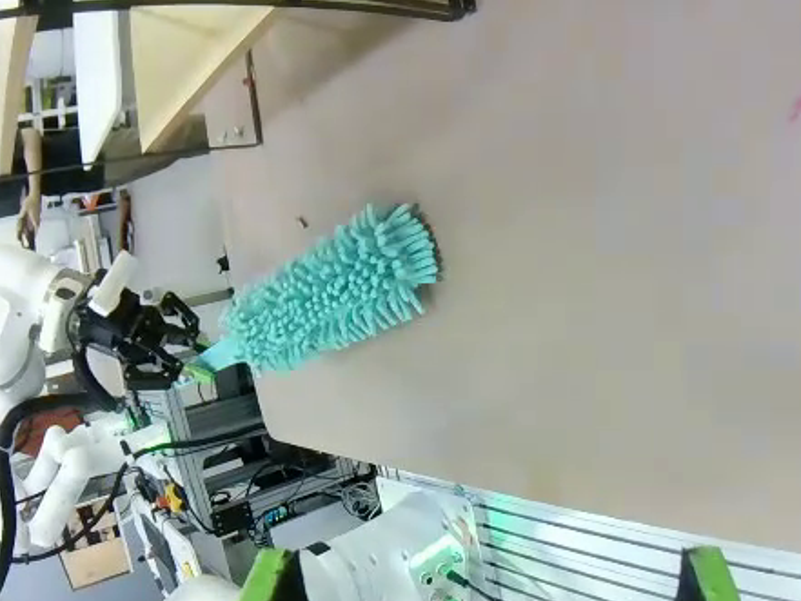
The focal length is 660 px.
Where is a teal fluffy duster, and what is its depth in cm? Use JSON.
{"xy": [353, 287], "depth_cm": 63.1}
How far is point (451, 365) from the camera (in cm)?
60.5
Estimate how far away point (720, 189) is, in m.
0.37
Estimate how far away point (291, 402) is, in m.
0.90
